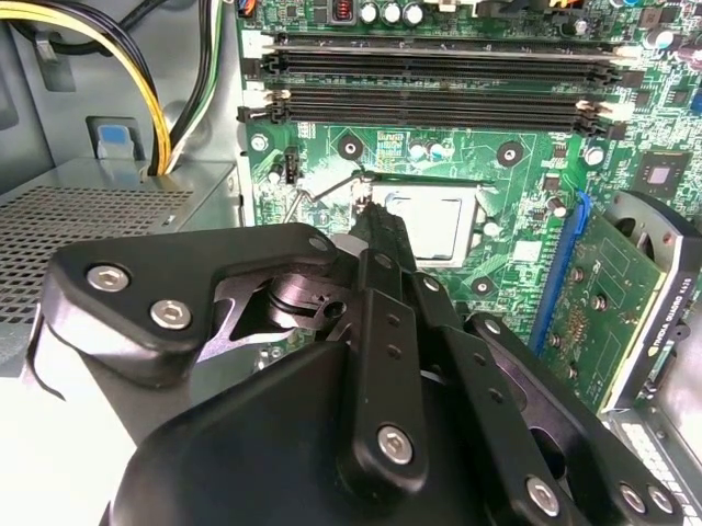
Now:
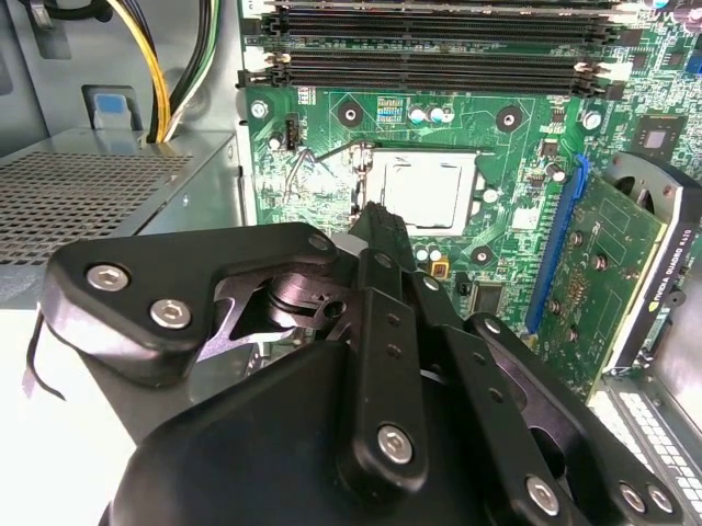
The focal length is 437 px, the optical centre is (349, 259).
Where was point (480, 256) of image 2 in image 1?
[481, 287]
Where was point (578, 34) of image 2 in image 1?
[580, 73]
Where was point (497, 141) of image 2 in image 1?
[498, 176]
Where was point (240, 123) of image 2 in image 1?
[241, 154]
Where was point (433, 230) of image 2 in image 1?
[433, 261]
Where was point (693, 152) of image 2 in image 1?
[698, 188]
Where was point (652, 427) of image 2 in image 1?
[654, 462]
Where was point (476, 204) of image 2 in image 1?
[477, 236]
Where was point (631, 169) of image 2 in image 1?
[632, 210]
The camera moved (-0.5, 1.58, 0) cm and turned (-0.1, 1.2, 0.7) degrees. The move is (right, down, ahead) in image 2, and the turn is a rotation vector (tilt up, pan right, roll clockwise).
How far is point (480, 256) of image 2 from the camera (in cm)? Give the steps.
Same point in image 1: (481, 287)
Lens distortion: small
Corrected for the turn = (481, 287) rotated by (0.1, -1.2, -0.7) degrees = (471, 285)
Disparity in y = 285 - 256 = 29 px
Pixels from centre = 285 - 259 = 26 px
Depth = (focal length * move down - pixels from centre * move ahead) / disparity = (437 * 1.58 - 26 * 0) / 29 = (690.46 - 0) / 29 = 690.46 / 29 = 23.8 cm
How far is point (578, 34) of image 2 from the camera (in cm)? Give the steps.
Same point in image 1: (580, 73)
Lens distortion: small
Corrected for the turn = (580, 73) rotated by (0.1, -1.2, -0.7) degrees = (566, 71)
Disparity in y = 71 - 34 = 37 px
Pixels from centre = 71 - 259 = -188 px
Depth = (focal length * move down - pixels from centre * move ahead) / disparity = (437 * 1.58 - (-188) * 0) / 37 = (690.46 - 0) / 37 = 690.46 / 37 = 18.7 cm
